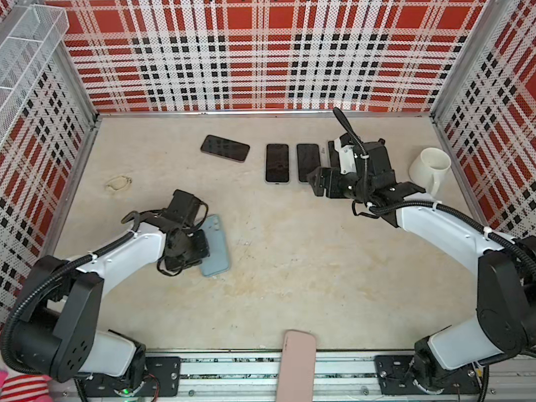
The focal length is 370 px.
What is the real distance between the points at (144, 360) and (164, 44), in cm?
80.8
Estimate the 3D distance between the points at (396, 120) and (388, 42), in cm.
28.5
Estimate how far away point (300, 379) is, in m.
0.728
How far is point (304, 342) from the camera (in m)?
0.772
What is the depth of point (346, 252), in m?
0.938
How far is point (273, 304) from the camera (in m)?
0.854
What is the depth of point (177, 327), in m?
0.818
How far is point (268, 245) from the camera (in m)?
0.948
